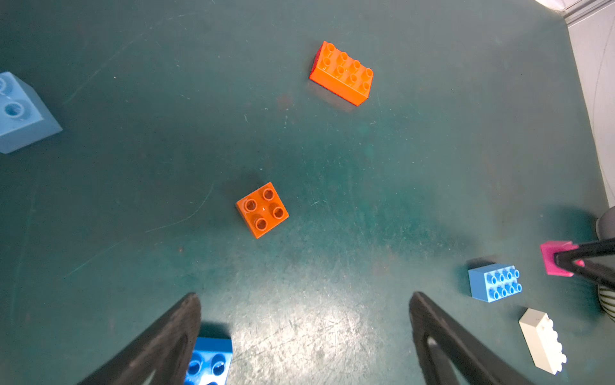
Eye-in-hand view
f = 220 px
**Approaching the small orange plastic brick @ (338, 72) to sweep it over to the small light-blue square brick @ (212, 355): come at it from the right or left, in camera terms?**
right

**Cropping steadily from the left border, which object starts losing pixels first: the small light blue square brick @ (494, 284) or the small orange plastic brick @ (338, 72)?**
the small orange plastic brick

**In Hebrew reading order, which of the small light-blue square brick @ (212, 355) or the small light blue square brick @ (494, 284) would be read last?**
the small light-blue square brick

